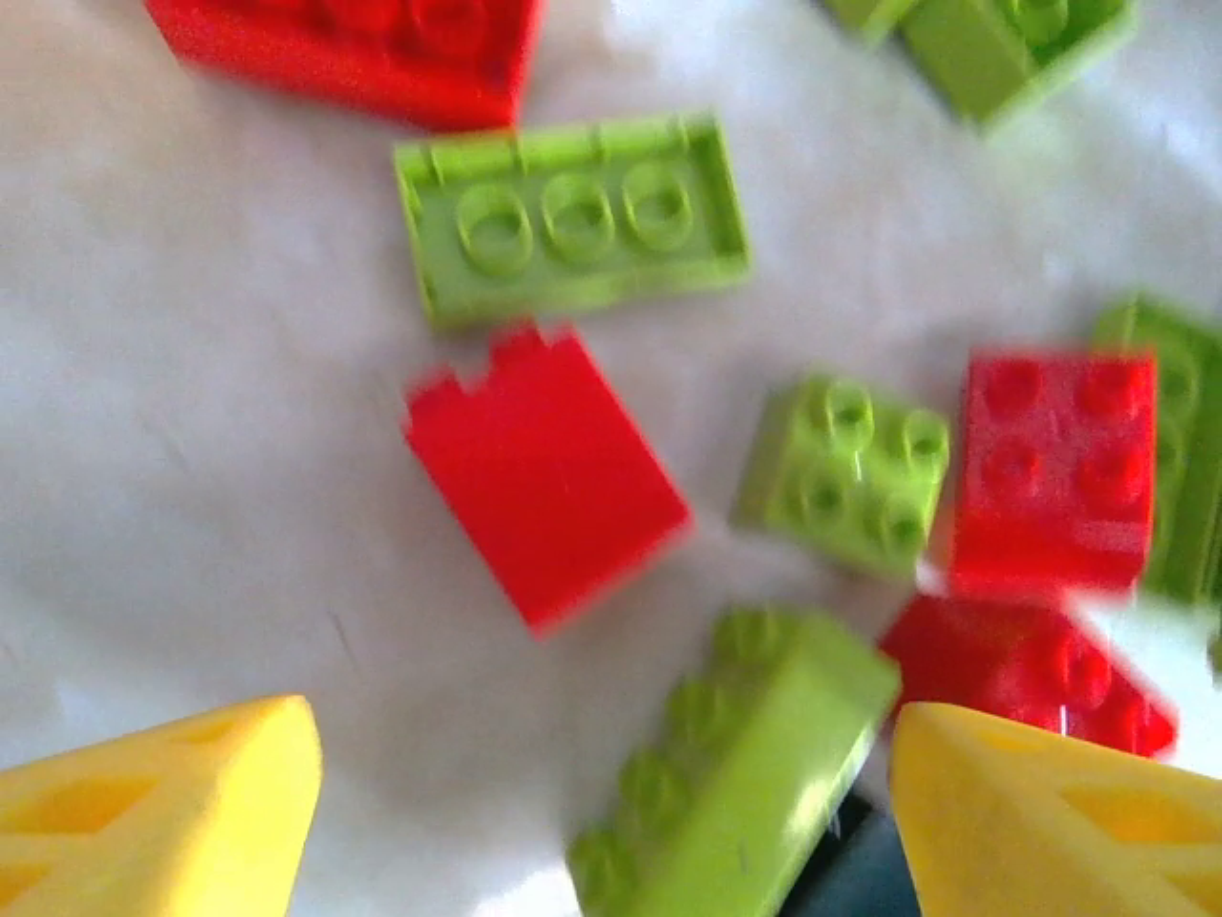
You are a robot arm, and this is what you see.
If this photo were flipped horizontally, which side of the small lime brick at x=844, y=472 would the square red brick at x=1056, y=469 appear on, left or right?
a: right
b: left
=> b: left
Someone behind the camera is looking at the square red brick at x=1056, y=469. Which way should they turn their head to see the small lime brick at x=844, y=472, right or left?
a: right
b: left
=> b: left
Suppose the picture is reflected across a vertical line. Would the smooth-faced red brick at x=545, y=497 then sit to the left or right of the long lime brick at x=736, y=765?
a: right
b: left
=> a: right
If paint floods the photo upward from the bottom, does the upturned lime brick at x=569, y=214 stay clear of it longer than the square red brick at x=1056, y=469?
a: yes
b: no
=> a: yes
